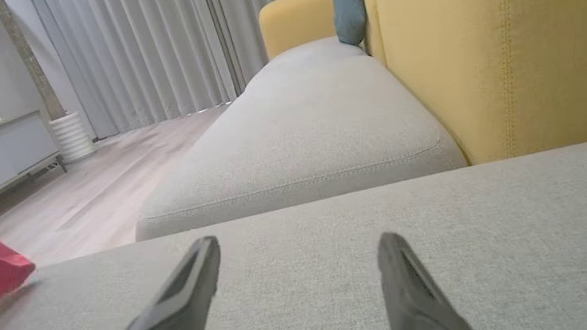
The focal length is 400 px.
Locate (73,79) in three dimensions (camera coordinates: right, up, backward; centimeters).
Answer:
(-213.8, 82.2, -393.1)

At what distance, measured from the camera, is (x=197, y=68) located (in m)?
3.801

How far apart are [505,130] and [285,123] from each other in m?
0.404

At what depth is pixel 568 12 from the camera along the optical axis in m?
0.439

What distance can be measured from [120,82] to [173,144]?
1.532 meters

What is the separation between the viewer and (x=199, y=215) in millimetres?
617

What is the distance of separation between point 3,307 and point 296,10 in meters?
2.656

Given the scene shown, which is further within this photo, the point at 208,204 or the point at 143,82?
the point at 143,82

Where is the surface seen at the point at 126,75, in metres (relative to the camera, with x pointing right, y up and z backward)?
(-1.588, 0.843, -3.881)

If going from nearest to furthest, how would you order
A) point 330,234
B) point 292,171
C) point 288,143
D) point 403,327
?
point 403,327 < point 330,234 < point 292,171 < point 288,143

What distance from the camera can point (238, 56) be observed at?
3747 mm

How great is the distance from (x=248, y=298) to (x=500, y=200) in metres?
0.211

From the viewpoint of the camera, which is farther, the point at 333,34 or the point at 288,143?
the point at 333,34

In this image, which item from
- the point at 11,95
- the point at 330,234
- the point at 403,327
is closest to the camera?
the point at 403,327

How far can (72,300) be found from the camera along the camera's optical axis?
1.173 feet

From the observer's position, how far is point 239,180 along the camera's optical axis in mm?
637

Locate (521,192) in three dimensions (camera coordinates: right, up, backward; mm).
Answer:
(184, -22, -316)

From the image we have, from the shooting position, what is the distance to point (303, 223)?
37.1cm

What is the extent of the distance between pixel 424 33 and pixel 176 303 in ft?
2.607

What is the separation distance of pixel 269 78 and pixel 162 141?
1.732 metres

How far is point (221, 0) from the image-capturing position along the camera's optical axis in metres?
3.610

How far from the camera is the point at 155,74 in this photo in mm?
3854

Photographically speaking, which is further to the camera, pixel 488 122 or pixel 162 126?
pixel 162 126
